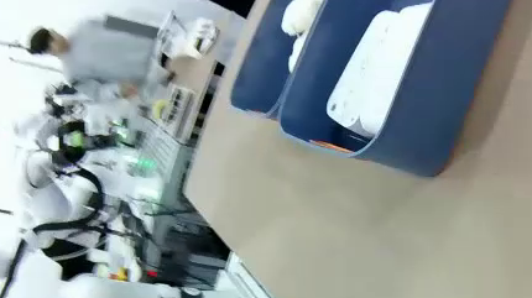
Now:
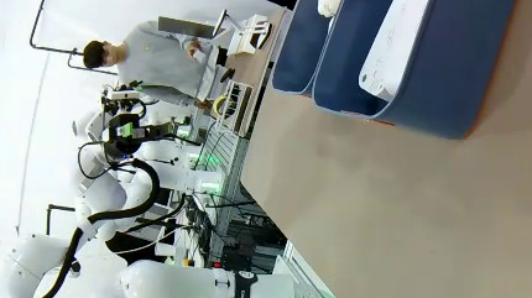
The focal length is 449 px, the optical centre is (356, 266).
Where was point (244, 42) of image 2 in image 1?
[188, 45]
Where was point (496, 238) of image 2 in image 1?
[469, 279]
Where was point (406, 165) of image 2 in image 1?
[371, 196]
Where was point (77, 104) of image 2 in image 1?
[16, 101]
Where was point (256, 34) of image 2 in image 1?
[201, 37]
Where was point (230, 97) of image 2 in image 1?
[172, 102]
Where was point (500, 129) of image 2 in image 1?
[474, 170]
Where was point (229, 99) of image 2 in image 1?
[171, 104]
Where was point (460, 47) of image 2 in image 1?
[441, 87]
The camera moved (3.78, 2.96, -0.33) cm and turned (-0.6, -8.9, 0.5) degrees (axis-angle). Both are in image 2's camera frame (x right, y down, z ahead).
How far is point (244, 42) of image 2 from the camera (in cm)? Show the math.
In image 1: (188, 45)
Lens distortion: too large to triangulate
Depth: about 205.6 cm
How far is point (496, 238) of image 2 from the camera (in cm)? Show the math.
In image 1: (469, 279)
Lens distortion: too large to triangulate
Depth: about 36.3 cm
